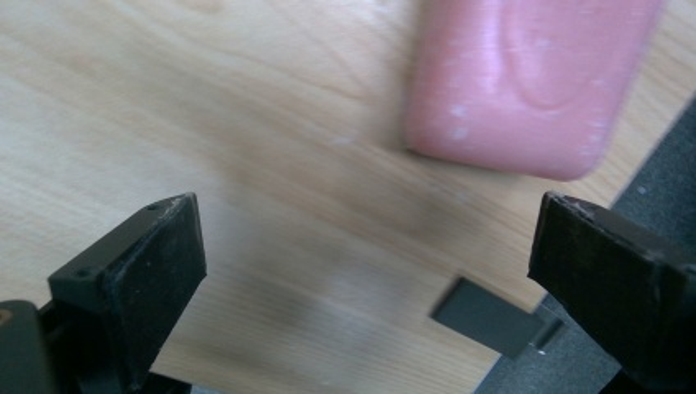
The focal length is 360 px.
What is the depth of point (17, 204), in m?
0.107
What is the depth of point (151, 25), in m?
0.097
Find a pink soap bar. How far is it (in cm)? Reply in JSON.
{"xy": [527, 61], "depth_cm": 8.3}
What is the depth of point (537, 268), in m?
0.088
